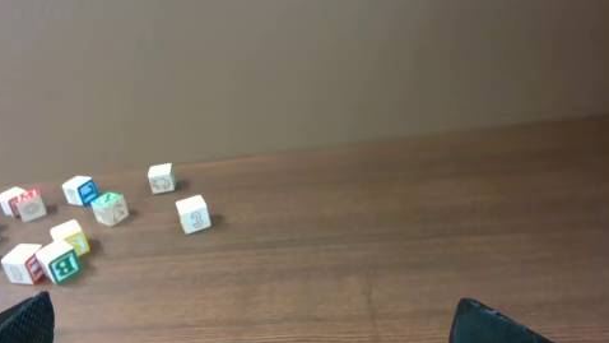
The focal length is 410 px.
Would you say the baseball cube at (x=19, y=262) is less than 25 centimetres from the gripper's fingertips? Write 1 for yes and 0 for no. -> 0
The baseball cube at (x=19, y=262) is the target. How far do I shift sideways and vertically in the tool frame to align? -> 23.5 centimetres left, then 18.8 centimetres down
